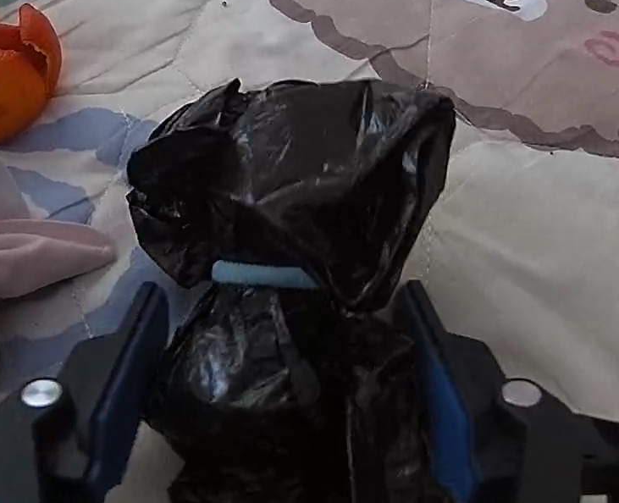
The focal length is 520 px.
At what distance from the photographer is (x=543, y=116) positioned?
15.8cm

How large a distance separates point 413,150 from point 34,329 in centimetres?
10.8

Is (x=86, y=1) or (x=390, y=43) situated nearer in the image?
(x=390, y=43)

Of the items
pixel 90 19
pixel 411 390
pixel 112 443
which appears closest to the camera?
pixel 112 443

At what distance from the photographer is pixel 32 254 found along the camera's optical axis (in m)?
0.127

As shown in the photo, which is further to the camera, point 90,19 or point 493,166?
point 90,19

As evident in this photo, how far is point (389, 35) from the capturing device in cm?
18.2

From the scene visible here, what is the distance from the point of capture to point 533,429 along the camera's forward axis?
0.237 ft

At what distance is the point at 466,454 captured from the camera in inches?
2.93

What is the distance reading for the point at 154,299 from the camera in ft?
0.352

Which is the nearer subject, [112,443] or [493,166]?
[112,443]

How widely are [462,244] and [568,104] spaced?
7.2 centimetres

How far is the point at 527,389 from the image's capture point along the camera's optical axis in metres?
0.081

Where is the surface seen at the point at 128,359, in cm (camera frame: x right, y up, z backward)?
(-3.2, -2.1, -9.0)

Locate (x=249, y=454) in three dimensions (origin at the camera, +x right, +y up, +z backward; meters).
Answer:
(-0.011, -0.040, -0.096)

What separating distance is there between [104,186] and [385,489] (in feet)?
0.393

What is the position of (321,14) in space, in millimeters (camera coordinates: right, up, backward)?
(5, 93, -190)

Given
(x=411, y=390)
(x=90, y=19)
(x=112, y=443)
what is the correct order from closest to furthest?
(x=112, y=443), (x=411, y=390), (x=90, y=19)

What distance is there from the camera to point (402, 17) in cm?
18.7

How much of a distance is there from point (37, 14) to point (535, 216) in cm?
19.4

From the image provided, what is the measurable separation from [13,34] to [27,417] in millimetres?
160

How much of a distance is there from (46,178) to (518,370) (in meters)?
0.153

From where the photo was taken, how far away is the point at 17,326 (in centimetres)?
12.8
